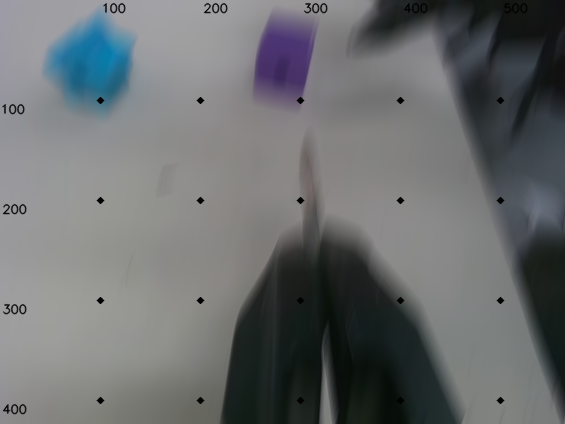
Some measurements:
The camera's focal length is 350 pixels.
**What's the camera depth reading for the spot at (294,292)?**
6.7 cm.

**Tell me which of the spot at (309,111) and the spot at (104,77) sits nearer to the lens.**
The spot at (104,77).

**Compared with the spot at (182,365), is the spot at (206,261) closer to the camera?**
Nope.

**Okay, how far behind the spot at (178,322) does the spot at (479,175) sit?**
6.7 cm.

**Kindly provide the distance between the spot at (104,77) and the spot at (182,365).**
13.6 cm.

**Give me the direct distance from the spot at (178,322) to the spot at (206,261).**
2.6 cm.

